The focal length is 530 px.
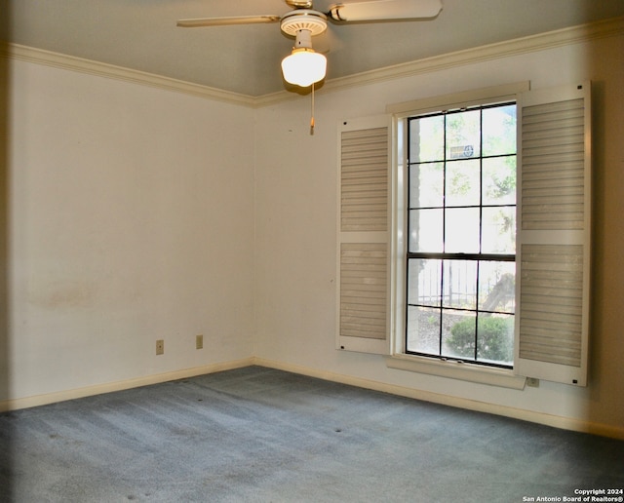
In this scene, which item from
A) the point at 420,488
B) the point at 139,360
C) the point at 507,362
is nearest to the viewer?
the point at 420,488

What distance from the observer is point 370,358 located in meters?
4.25

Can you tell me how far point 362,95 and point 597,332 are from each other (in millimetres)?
2444

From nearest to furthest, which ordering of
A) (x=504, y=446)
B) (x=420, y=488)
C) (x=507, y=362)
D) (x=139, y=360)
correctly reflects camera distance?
(x=420, y=488) → (x=504, y=446) → (x=507, y=362) → (x=139, y=360)

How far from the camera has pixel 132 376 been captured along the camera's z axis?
167 inches

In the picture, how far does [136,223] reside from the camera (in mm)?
4250

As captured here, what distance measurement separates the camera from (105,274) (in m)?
4.08

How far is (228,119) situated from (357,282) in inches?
77.2

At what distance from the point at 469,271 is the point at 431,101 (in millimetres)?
1247

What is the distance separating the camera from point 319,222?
15.1ft

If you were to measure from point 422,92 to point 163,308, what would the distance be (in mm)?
2682

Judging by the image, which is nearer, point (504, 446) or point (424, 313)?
point (504, 446)

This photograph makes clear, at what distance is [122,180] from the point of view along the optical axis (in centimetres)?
416

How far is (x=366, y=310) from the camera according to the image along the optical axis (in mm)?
4145

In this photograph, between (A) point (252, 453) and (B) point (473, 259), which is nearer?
(A) point (252, 453)

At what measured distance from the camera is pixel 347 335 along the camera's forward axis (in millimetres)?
4262

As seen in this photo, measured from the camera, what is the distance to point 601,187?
3.20 m

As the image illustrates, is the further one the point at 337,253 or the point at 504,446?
the point at 337,253

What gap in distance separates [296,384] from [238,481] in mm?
1793

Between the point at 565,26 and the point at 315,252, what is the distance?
8.13 feet

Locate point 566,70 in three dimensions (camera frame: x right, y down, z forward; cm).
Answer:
(160, -113, 334)

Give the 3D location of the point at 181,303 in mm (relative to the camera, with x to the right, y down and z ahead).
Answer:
(-1110, 445, 4547)

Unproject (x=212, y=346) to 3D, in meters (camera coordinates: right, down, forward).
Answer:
(-0.90, 0.85, 4.78)
